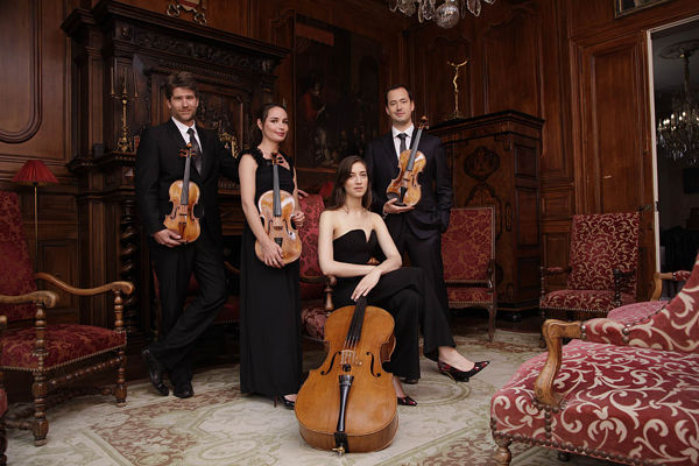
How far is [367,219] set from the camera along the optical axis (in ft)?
9.30

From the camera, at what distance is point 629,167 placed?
17.7ft

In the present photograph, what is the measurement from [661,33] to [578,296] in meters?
3.24

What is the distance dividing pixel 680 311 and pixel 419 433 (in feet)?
4.24

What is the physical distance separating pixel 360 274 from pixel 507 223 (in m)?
3.39

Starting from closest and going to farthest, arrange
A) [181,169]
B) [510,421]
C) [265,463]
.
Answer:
1. [510,421]
2. [265,463]
3. [181,169]

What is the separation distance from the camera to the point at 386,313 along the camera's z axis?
2.25m

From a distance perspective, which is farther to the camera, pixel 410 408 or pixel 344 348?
pixel 410 408

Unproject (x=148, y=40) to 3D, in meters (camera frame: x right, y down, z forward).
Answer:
(-1.97, -1.89, 4.92)

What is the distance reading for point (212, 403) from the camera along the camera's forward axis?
273cm

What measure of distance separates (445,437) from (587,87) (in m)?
4.95

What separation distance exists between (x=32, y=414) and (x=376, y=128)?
5.72m

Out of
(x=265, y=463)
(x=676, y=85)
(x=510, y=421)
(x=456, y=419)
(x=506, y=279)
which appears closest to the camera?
(x=510, y=421)

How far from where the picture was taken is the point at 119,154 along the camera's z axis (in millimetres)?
4246

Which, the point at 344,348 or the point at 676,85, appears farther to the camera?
the point at 676,85

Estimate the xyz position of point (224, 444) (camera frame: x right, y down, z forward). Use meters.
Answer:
(-0.53, 0.90, 2.13)

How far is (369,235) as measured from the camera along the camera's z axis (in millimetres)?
2812

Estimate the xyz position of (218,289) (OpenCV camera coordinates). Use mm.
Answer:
(-785, 338, 3002)

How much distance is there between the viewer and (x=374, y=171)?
3299mm

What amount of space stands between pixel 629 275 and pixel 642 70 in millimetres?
2565

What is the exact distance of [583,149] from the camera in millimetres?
5758

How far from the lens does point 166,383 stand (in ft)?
10.4

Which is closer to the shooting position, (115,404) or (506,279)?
(115,404)
